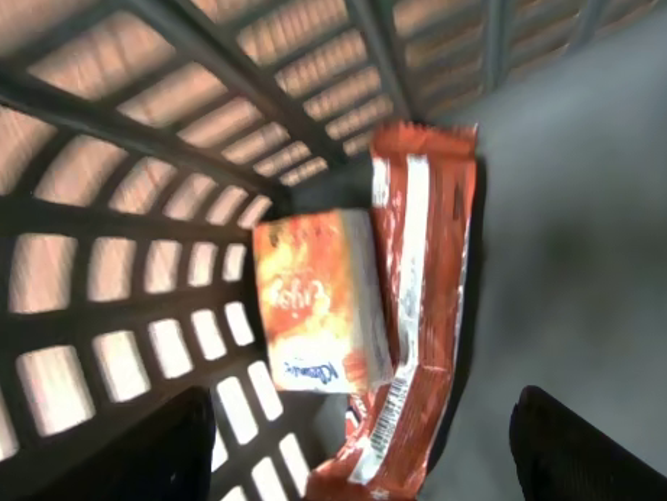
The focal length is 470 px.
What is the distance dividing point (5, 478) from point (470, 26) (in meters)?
0.18

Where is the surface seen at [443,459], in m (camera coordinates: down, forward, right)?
(0.095, 0.211, 0.050)

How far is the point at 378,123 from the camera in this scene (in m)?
0.18

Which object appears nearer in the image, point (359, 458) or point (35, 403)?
point (35, 403)

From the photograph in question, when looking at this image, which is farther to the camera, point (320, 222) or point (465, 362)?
point (465, 362)

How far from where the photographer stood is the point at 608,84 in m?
0.19

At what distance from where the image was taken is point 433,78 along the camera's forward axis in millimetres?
166

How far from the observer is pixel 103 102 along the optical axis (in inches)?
4.50

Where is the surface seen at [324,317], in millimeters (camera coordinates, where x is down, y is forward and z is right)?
(26, 186, -3)

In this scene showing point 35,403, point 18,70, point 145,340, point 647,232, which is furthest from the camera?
point 647,232

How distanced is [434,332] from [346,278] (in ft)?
0.14

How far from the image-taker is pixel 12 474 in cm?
11.9

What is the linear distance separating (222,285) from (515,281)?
0.417ft

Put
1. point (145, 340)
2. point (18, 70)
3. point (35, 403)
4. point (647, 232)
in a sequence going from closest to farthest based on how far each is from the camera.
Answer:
point (18, 70) < point (35, 403) < point (145, 340) < point (647, 232)

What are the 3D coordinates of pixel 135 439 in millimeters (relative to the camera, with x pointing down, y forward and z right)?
(29, 73, -30)

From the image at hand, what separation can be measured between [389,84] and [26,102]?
105 millimetres

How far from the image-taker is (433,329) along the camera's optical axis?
0.19m

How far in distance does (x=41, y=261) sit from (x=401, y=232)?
121 mm

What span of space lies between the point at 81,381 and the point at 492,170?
17.3 cm

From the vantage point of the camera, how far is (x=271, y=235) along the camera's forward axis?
0.659ft

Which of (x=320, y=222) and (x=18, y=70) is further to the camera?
(x=320, y=222)

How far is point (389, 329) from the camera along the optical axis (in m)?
0.19

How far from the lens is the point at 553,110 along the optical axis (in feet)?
0.64
